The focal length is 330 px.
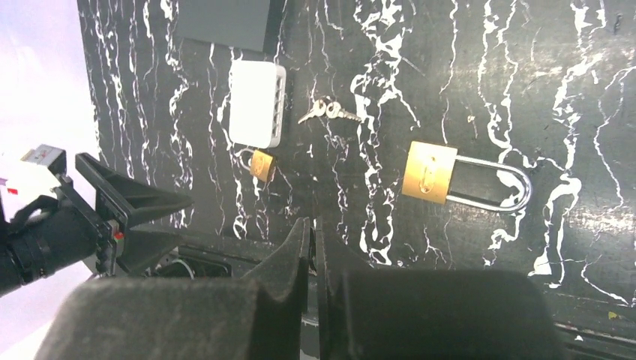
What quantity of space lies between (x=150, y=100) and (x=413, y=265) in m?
0.490

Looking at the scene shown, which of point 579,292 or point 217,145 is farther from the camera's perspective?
point 217,145

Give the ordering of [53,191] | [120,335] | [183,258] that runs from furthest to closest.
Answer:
[183,258]
[53,191]
[120,335]

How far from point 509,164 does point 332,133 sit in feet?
0.614

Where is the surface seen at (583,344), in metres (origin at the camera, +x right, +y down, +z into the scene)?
(0.241, 0.147, 0.293)

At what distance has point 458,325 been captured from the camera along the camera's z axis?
0.031m

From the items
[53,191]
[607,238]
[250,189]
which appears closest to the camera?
[607,238]

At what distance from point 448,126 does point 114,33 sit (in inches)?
23.05

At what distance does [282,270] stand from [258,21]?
0.373 m

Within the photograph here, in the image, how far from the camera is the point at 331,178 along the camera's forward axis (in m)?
0.396

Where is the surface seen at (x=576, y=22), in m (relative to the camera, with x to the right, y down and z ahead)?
(0.210, -0.131, 0.262)

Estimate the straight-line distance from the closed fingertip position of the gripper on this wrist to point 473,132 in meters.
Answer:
0.235

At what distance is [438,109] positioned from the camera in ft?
1.063

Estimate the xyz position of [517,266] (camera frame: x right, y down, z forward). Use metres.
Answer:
(0.191, 0.080, 0.310)

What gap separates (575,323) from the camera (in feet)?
0.967

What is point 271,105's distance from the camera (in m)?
0.397

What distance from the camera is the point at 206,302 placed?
3.2cm

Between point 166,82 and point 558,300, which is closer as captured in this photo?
point 558,300

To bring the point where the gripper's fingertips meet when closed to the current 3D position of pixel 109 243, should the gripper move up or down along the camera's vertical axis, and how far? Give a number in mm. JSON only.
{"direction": "down", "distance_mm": 40}

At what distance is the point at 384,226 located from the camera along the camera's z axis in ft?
1.219

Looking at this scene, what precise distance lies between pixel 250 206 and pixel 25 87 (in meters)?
0.517

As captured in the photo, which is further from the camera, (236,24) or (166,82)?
(166,82)

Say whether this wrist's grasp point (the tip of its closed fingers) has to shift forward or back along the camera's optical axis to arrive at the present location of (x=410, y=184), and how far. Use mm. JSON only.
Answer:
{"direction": "forward", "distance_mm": 184}

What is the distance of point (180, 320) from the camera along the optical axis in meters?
0.031

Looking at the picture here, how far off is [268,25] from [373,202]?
9.49 inches

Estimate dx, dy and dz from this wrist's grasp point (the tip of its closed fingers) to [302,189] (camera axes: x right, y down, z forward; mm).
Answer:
(-13, -10, 270)

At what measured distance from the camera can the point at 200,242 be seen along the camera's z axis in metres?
0.539
